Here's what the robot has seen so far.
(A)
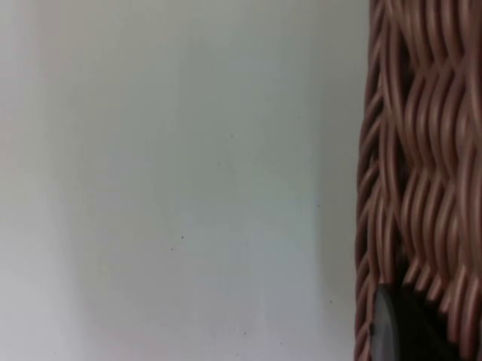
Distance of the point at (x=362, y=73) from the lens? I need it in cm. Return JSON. {"estimate_cm": 28.1}
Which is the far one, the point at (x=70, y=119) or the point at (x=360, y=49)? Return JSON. {"estimate": "point at (x=360, y=49)"}
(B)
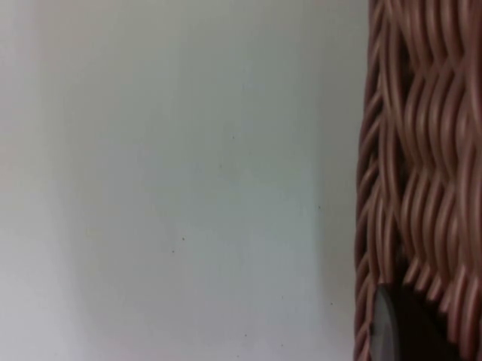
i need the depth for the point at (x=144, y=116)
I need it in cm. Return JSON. {"estimate_cm": 23.4}
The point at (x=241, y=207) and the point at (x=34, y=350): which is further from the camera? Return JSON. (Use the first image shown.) {"estimate": "point at (x=241, y=207)"}
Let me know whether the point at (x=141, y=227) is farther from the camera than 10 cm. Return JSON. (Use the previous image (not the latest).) {"estimate": true}
